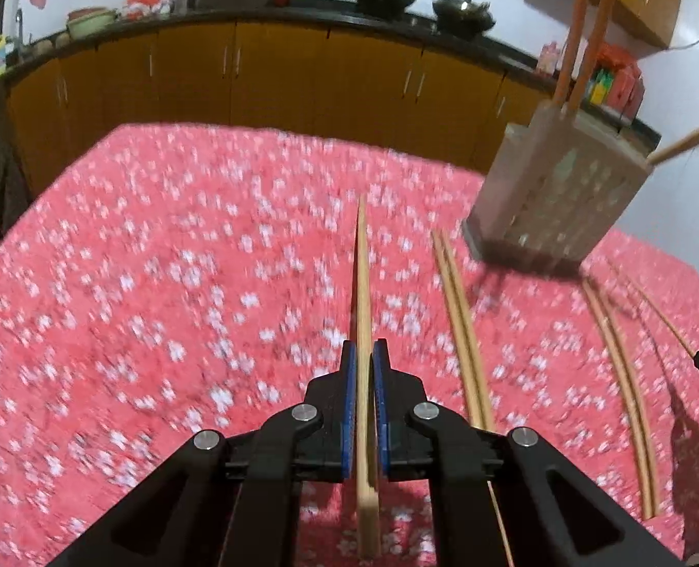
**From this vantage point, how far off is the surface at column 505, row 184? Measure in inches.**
8.4 inches.

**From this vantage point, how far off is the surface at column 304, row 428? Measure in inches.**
2.7 inches.

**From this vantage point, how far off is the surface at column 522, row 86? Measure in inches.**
41.4 inches.

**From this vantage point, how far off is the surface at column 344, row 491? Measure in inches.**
5.0 inches.

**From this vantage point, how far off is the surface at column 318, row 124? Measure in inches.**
49.3 inches.

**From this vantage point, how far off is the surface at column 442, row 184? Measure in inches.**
13.0 inches.

